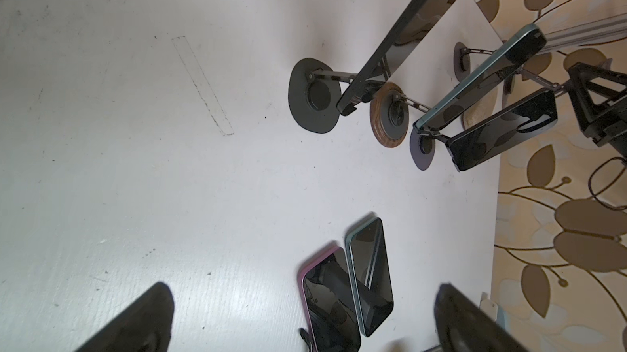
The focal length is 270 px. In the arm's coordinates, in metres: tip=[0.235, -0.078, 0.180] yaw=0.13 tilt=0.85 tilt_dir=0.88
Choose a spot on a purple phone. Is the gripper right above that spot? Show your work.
Purple phone: at (322, 276)
Going straight down, the gripper lands at: (178, 224)
Error right in the image ≈ 0.157 m
Error up in the image ≈ -0.076 m
Image right, in the arm's axes = (cos(yaw), sin(yaw)) = (cos(0.13), sin(0.13)) = (0.992, 0.130)
Image up, in the arm's axes = (-sin(yaw), cos(yaw)) = (-0.130, 0.992)
Move = error right × image right + error up × image up = 0.157 × (0.992, 0.130) + (-0.076) × (-0.130, 0.992) = (0.166, -0.055) m
Goal = tip + move = (0.235, -0.078) + (0.166, -0.055) = (0.401, -0.133) m
Distance to move = √(0.166² + (-0.055)²) = 0.175 m
Lined up (within 0.02 m)? 0.175 ≥ 0.02, so no
